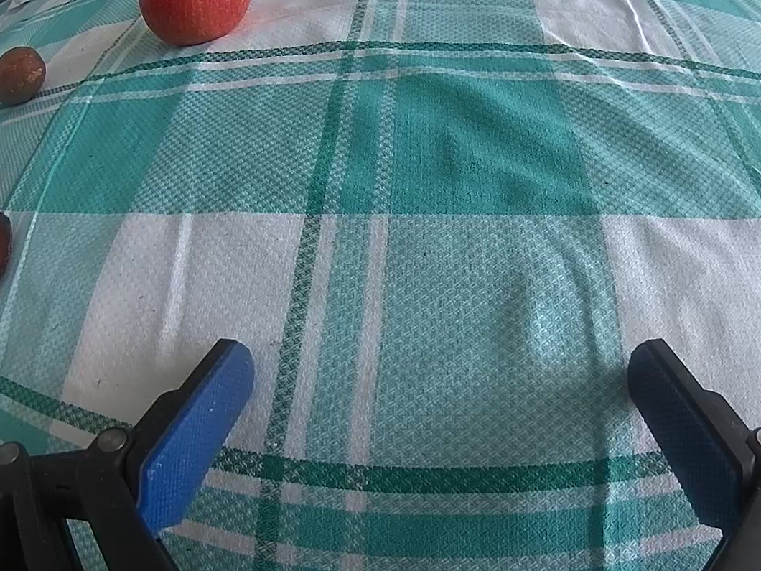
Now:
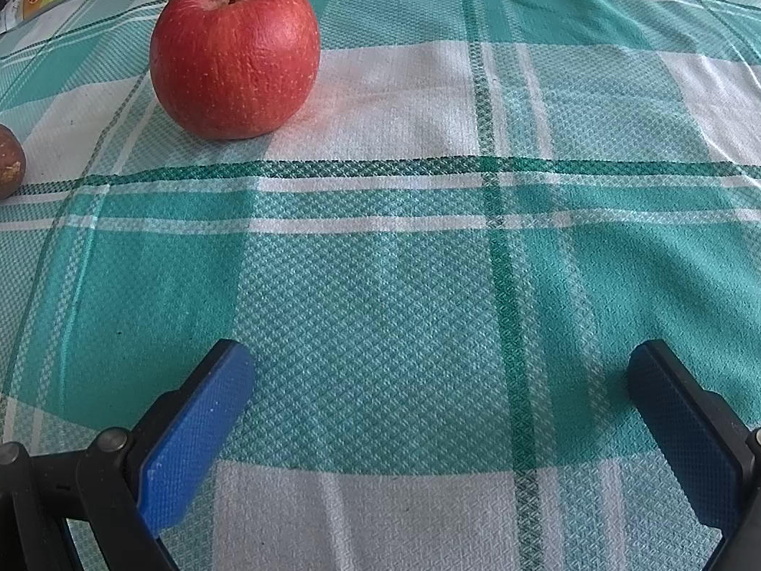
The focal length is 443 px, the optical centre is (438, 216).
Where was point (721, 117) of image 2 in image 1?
[569, 18]
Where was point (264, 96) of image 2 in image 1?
[207, 8]
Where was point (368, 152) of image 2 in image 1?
[272, 43]
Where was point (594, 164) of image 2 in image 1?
[433, 45]
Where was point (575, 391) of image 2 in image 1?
[366, 167]
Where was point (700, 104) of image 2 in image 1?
[551, 10]
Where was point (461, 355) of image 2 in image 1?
[292, 144]
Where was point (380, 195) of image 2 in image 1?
[272, 66]
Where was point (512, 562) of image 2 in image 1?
[286, 278]
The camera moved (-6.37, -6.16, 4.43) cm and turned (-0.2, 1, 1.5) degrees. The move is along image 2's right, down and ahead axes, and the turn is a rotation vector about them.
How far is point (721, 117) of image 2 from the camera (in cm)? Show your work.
Match in image 1: (569, 18)
Lens distortion: too large to triangulate
Depth ≈ 16.6 cm
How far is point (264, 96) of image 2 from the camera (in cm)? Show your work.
Match in image 1: (207, 8)
Lens distortion: too large to triangulate
Depth ≈ 13.6 cm
